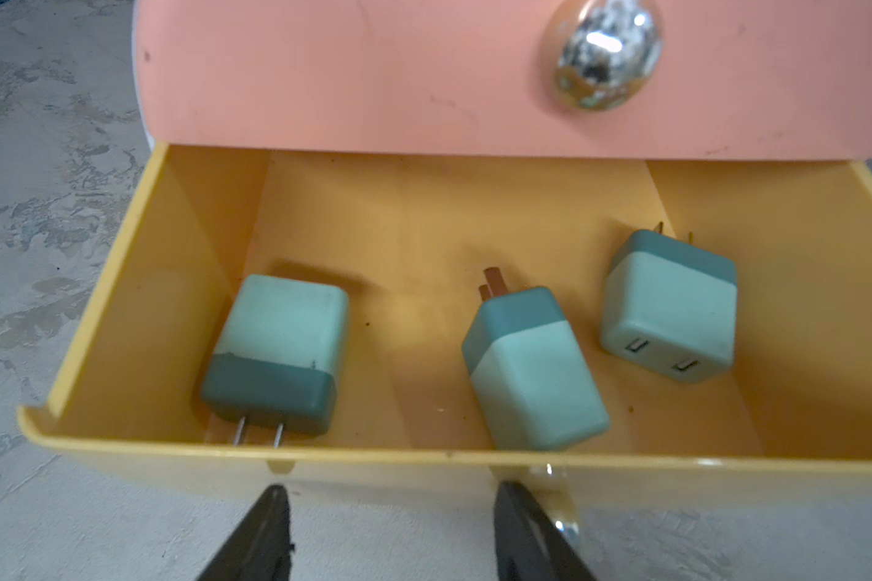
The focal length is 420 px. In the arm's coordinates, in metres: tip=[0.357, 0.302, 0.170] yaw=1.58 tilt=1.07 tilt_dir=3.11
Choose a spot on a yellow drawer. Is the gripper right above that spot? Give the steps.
Yellow drawer: at (855, 396)
Going straight down, the gripper lands at: (378, 551)
Offset right in the image ≈ 0.138 m
Offset up in the image ≈ 0.031 m
Image right, in the arm's axes = (cos(yaw), sin(yaw)) = (cos(1.58), sin(1.58)) = (-0.009, 1.000)
Image up, in the arm's axes = (-sin(yaw), cos(yaw)) = (-1.000, -0.009)
Move = offset right × image right + offset up × image up = 0.138 × (-0.009, 1.000) + 0.031 × (-1.000, -0.009) = (-0.032, 0.138) m
New position = tip + move = (0.357, 0.302) + (-0.032, 0.138) = (0.325, 0.440) m
Length of the move = √((-0.032)² + 0.138²) = 0.142 m
Lined up (within 0.02 m)? 0.142 ≥ 0.02, so no
